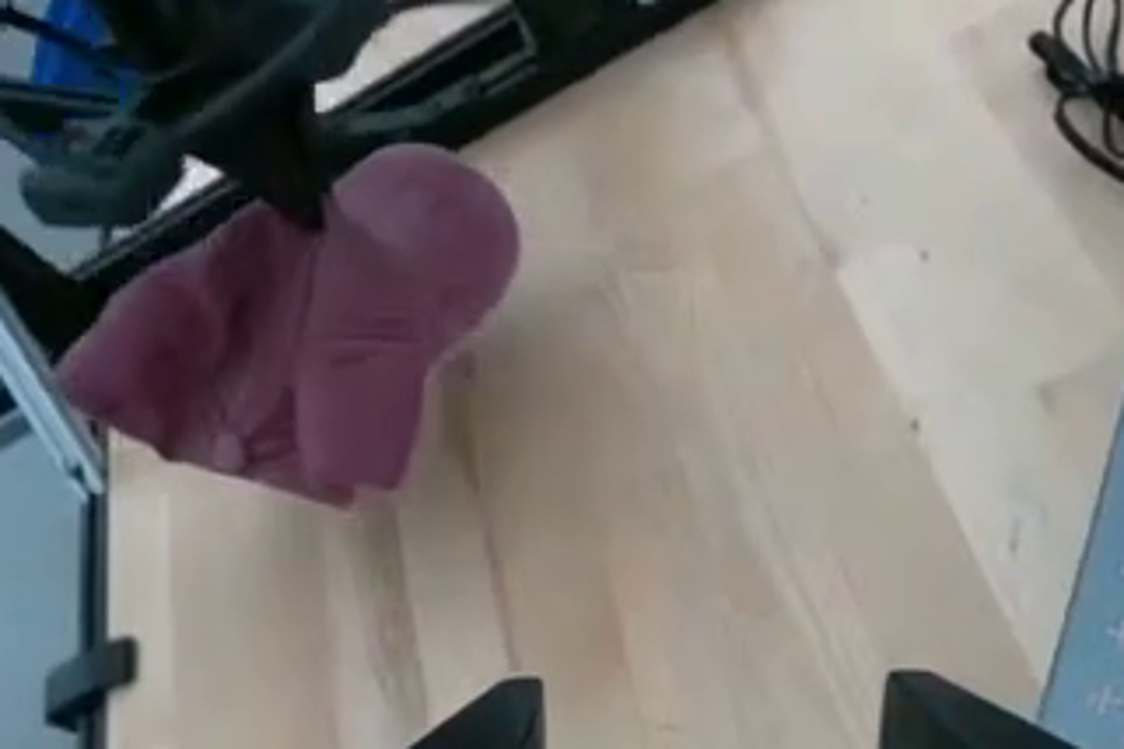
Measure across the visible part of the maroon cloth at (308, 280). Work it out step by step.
Real span ≈ 16.6 cm
Opposite edges: (207, 467), (379, 151)
Apparent span = √((379 − 207)² + (467 − 151)²) = 360 px
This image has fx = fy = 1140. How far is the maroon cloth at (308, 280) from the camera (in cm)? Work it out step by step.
Distance = focal length × real span / apparent span = 1140 × 16.6 / 360 = 52.6 cm
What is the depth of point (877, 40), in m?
0.56
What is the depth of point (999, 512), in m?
0.43
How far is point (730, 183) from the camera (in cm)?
56.3
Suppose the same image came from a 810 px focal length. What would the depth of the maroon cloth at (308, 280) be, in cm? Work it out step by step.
Distance = focal length × real span / apparent span = 810 × 16.6 / 360 = 37.4 cm
